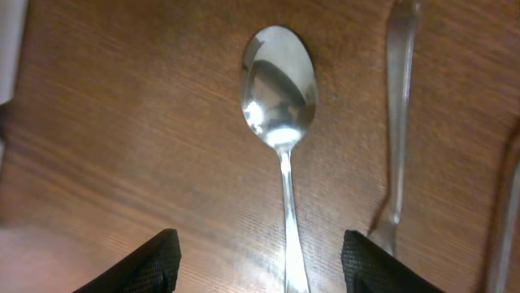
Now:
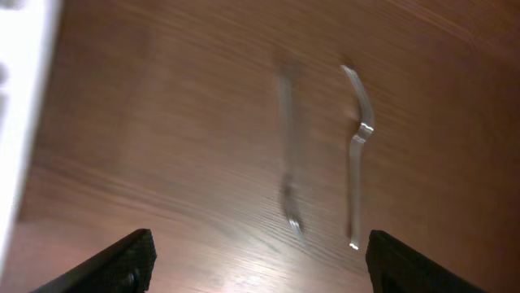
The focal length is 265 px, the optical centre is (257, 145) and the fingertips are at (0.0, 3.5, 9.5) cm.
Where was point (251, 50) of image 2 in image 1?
out of view
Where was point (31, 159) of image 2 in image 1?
[9, 141]
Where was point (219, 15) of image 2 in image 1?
out of view
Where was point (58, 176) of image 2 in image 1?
[45, 169]
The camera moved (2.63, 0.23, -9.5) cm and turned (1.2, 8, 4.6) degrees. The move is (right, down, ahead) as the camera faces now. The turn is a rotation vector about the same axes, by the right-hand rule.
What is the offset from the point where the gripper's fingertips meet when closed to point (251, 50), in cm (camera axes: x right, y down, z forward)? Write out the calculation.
Same point in image 1: out of view, so can't triangulate
Estimated depth ≈ 24.2 cm
Right of the camera = (x − centre x) × depth / focal length = (251 − 257) × 24.2 / 265 = -0.5 cm
Down from the camera = (y − centre y) × depth / focal length = (50 − 145) × 24.2 / 265 = -8.7 cm
Offset = (right, down, depth) − fingertips = (-0.5, -8.7, 24.2) − (0.0, 3.5, 9.5) = (-0.5, -12.2, 14.7) cm
Between the fingers? no
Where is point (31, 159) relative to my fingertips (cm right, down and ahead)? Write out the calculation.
Same point in image 1: (9, 141)
Lens distortion: small
Corrected for the turn = (9, 141) rotated by (-1.2, -8, -4.6) degrees = (-71, 171)
Shift in x = -71 − 31 = -102 px
Pixels from centre = -71 − 257 = -328 px
Depth = (focal length × move right − pixels from centre × move ahead) / shift = (265 × 2.63 − (-328) × (-9.5)) / (-102) = (696.95 − 3116) / (-102) = -2419.05 / (-102) = 23.7 cm
Right of the camera ≈ -20.6 cm
Down from the camera ≈ 1.2 cm
Offset = (right, down, depth) − fingertips = (-20.6, 1.2, 23.7) − (0.0, 3.5, 9.5) = (-20.6, -2.3, 14.2) cm
Between the fingers? no
